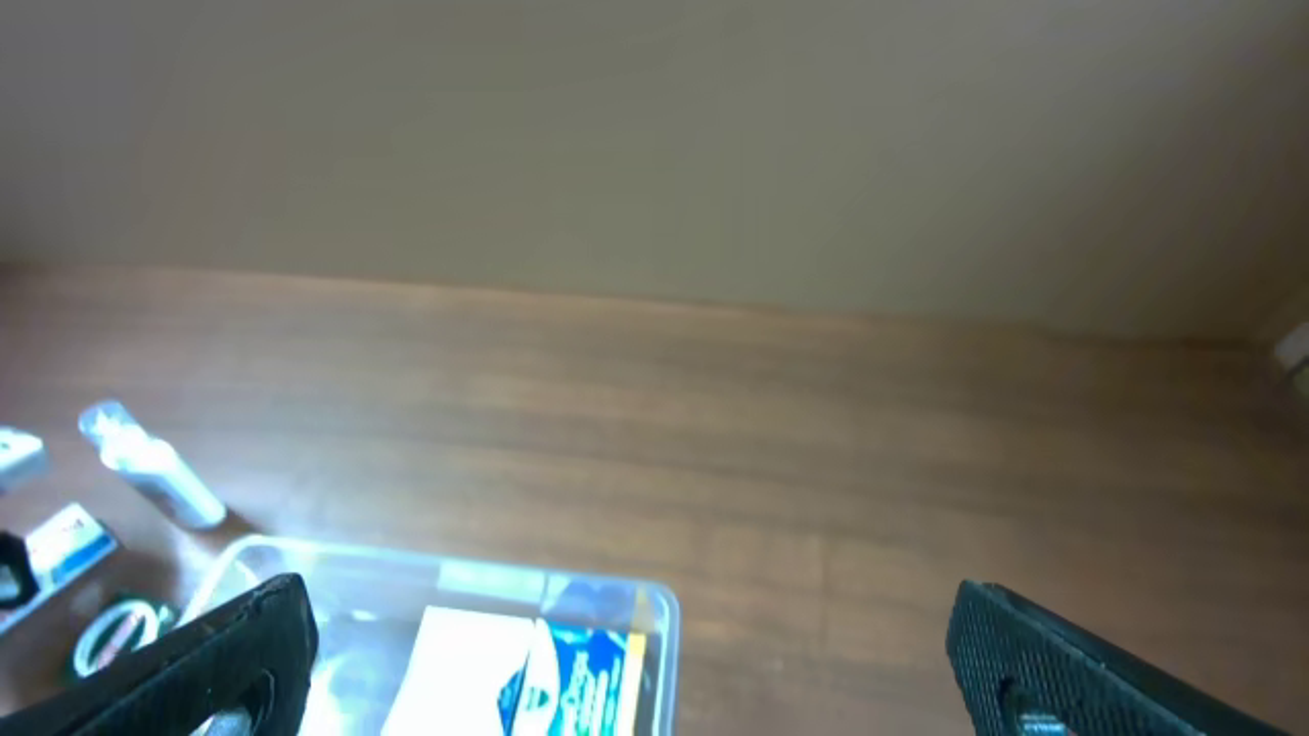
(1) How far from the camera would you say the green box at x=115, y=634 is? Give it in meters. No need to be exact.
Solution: roughly 0.49m
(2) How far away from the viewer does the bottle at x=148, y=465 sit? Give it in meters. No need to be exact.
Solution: roughly 0.51m
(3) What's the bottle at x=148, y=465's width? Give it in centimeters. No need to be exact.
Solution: roughly 4cm
